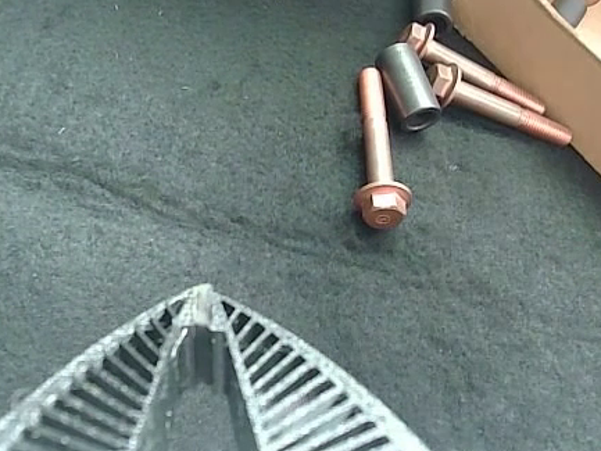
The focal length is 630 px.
**Tell me whether the black cloth table cover seen at column 39, row 50 is closer to the camera than the open-ended black sleeve seen at column 411, row 88.
A) No
B) Yes**
B) Yes

**Distance from camera: which is greater, the surface at column 18, row 208 or the lone copper hex-head bolt seen at column 374, row 154?
A) the surface at column 18, row 208
B) the lone copper hex-head bolt seen at column 374, row 154**
B) the lone copper hex-head bolt seen at column 374, row 154

**Quick one: depth of the surface at column 279, row 208?
A) 12.4 cm
B) 22.1 cm**
B) 22.1 cm

**What's the camera's distance to the surface at column 405, row 244?
A) 23.4 cm
B) 34.5 cm**
A) 23.4 cm

